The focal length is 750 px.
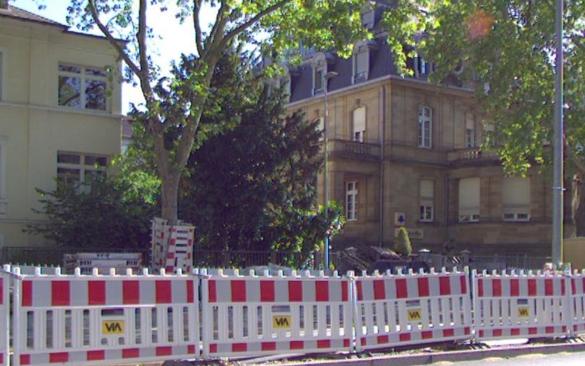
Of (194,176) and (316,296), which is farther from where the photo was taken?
(194,176)

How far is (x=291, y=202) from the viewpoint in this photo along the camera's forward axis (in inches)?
1203

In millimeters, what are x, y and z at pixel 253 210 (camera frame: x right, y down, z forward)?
(-1547, 1047, 29632)

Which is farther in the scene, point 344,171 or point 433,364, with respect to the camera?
point 344,171

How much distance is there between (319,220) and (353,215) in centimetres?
1272

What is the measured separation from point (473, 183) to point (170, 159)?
2488 cm

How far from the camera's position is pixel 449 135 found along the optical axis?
4532cm

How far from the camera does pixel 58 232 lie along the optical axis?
24.9 metres

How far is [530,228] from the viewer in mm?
42182

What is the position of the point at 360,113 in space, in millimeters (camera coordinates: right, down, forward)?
(3837, -3778, 44317)

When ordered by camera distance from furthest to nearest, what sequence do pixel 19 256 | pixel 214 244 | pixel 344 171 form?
pixel 344 171 → pixel 214 244 → pixel 19 256

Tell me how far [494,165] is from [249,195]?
1868 centimetres

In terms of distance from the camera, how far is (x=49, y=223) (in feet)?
85.7

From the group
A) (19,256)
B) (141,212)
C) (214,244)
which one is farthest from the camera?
(214,244)

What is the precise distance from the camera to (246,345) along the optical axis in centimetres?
881

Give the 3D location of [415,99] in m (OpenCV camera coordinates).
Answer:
(6.82, -4.47, 43.84)

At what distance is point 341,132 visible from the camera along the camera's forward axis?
4518 centimetres

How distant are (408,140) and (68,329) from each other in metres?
29.2

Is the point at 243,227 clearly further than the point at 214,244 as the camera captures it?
Yes

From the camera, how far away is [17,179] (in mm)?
28084

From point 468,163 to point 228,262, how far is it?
18171 mm

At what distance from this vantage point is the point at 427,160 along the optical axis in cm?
4382

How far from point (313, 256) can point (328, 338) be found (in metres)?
21.5
